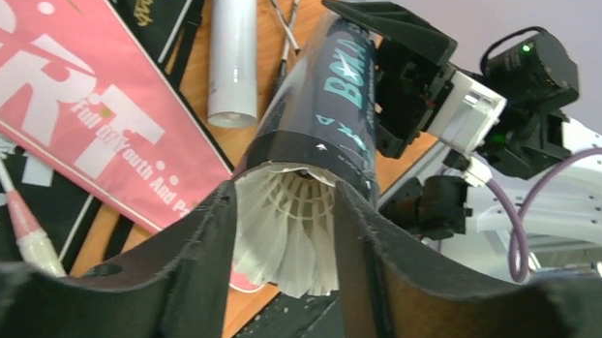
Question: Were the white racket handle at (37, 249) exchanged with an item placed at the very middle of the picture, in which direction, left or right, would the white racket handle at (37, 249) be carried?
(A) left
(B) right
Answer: (B)

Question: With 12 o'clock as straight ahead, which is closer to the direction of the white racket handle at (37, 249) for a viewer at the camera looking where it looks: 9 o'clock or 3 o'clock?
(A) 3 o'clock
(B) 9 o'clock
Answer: (B)

